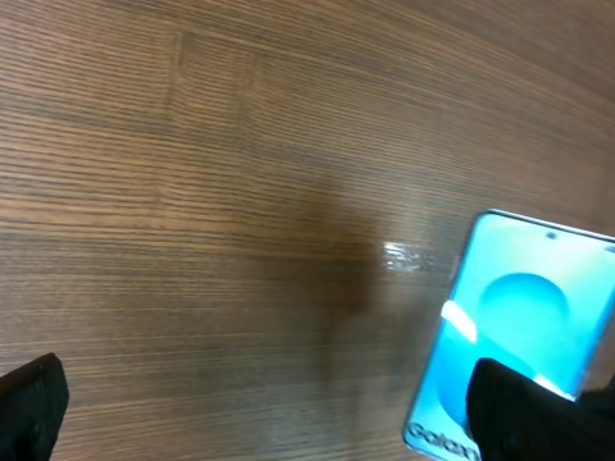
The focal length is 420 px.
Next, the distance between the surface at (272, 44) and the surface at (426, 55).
Approx. 10.5 centimetres
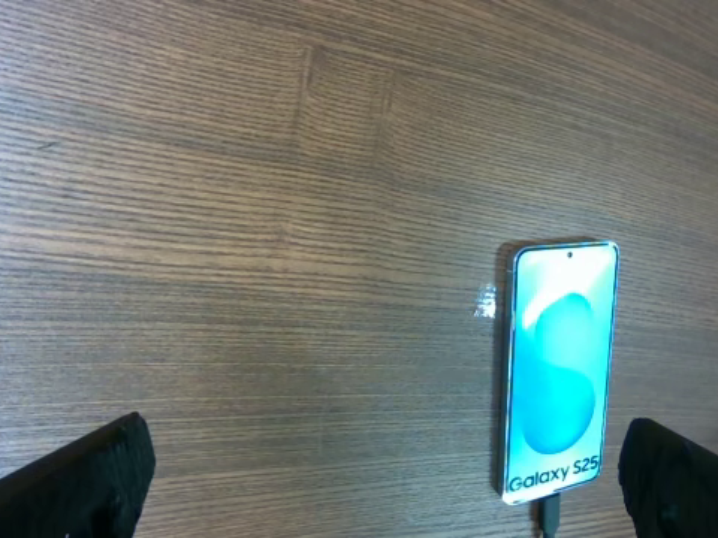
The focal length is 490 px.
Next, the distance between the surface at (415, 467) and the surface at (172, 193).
Approx. 17.4 centimetres
